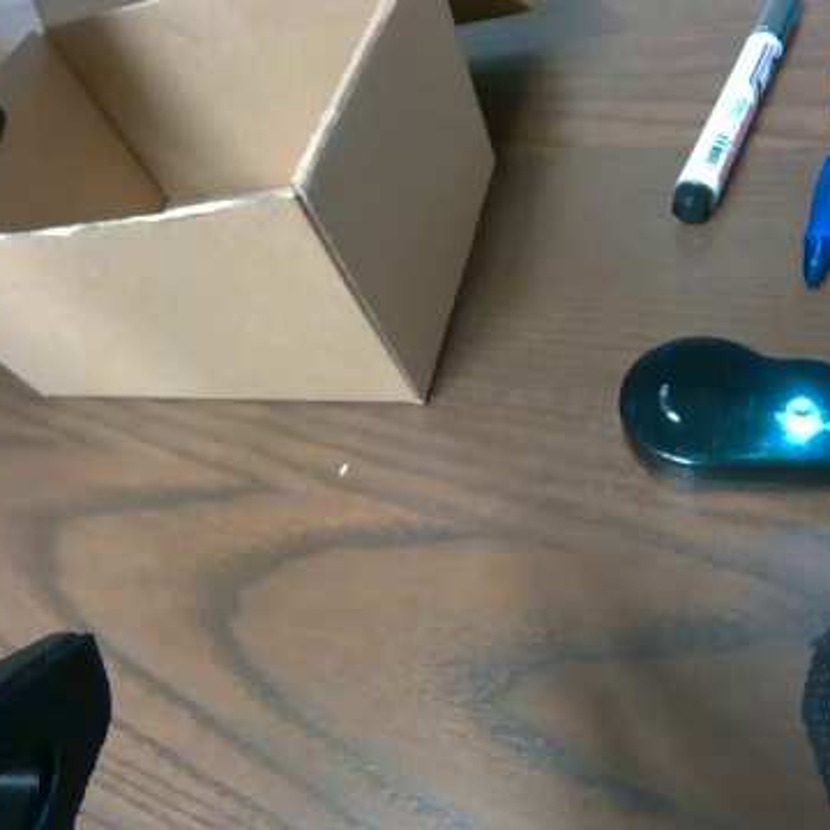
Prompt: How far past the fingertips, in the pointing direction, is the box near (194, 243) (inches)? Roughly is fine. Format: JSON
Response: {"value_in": 6}

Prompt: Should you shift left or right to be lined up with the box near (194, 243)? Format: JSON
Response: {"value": "left"}

